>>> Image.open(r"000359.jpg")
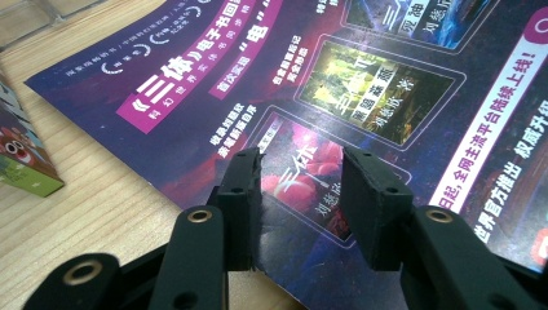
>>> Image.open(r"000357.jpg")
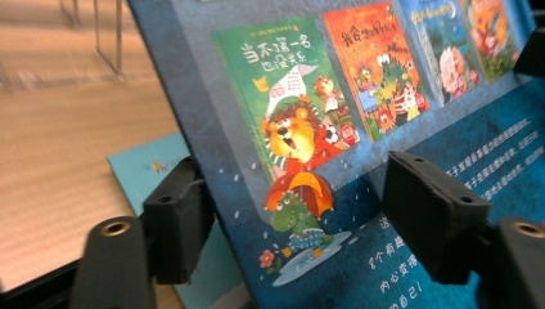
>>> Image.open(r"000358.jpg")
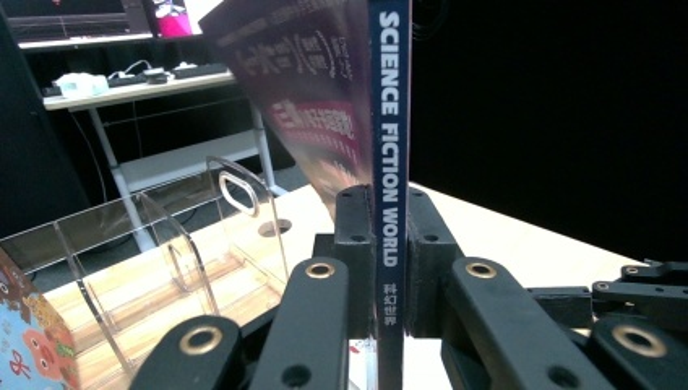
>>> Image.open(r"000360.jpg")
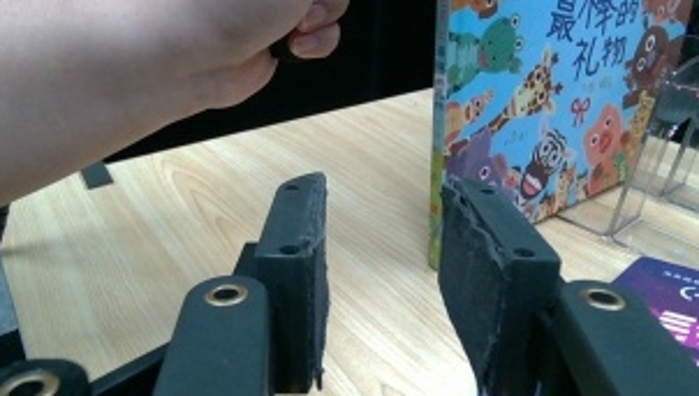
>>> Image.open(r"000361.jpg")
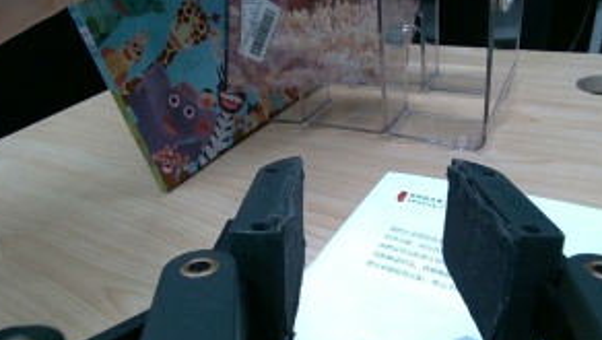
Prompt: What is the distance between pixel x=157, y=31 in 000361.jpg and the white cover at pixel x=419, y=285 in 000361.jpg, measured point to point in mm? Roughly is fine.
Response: 261

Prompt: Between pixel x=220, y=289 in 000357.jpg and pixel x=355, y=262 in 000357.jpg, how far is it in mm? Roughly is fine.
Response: 81

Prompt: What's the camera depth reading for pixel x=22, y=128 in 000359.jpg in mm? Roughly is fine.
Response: 130

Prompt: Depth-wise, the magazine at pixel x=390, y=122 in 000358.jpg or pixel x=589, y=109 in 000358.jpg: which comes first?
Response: magazine at pixel x=390, y=122 in 000358.jpg

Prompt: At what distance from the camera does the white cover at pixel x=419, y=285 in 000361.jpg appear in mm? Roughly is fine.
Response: 182

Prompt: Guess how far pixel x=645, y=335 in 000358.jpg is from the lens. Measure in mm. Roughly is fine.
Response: 56

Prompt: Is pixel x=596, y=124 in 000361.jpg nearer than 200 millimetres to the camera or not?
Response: No.

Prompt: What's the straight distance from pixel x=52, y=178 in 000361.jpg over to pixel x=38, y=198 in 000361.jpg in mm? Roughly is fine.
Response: 32

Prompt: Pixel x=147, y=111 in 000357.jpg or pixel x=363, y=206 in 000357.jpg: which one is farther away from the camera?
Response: pixel x=147, y=111 in 000357.jpg

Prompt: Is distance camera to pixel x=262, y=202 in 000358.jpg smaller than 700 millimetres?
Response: Yes.

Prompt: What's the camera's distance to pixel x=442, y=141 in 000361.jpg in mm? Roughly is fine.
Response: 351

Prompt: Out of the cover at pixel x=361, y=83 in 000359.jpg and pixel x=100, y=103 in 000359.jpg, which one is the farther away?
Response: pixel x=100, y=103 in 000359.jpg

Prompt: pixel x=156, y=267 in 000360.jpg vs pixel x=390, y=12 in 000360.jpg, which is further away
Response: pixel x=390, y=12 in 000360.jpg

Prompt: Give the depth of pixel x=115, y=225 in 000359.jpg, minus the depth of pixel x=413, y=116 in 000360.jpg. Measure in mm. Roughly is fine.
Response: -453

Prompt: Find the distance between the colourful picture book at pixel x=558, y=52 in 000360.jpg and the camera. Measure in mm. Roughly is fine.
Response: 321

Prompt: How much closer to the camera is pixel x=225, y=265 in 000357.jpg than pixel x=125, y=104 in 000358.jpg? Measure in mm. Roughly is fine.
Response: 1526

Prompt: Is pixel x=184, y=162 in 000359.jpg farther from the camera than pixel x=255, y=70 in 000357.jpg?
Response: Yes.

